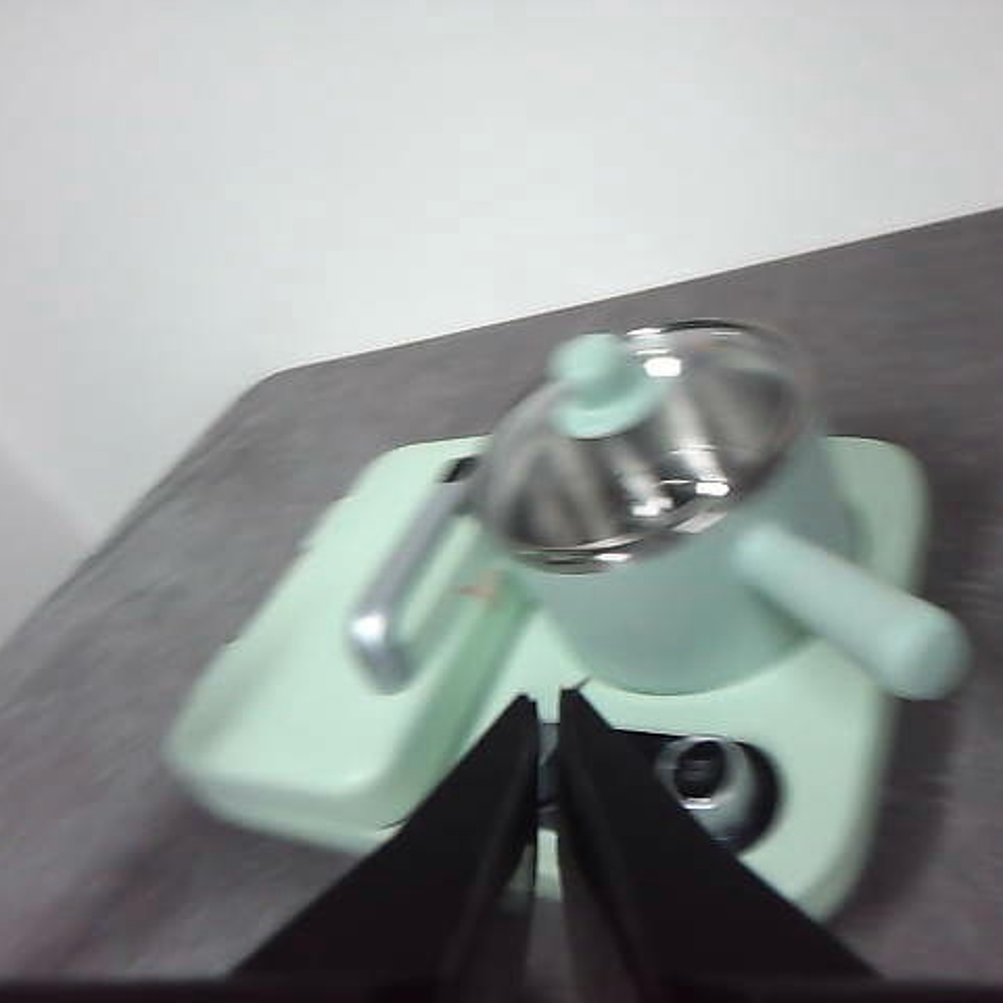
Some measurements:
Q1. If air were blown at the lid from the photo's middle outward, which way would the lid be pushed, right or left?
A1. Right.

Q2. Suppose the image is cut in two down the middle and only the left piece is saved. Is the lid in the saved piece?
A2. No.

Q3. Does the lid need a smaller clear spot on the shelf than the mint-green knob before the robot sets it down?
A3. No.

